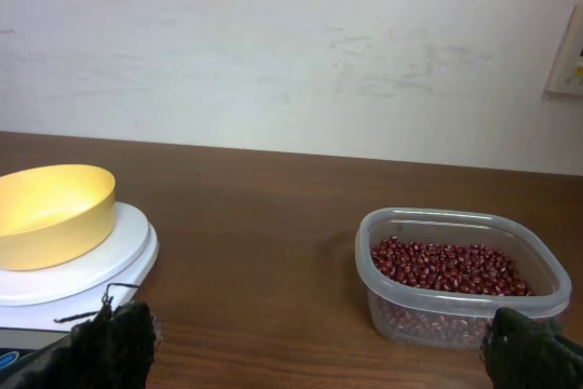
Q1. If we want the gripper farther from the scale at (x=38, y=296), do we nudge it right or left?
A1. Right

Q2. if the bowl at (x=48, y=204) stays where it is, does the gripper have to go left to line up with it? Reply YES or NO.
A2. YES

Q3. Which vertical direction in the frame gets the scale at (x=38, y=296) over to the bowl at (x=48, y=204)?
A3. Up

